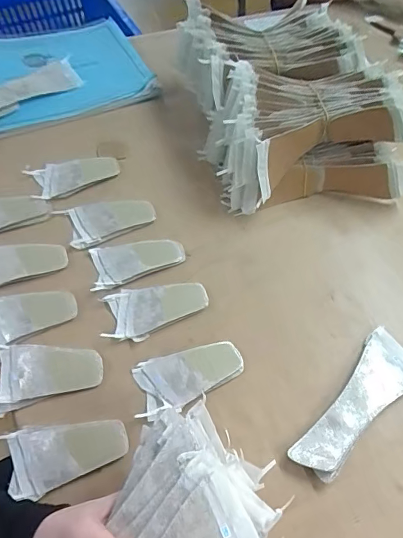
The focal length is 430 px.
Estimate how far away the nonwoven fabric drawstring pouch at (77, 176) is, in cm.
54.1
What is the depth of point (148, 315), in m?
0.447
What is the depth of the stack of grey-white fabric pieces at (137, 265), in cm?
48.0
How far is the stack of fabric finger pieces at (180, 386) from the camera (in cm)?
41.3
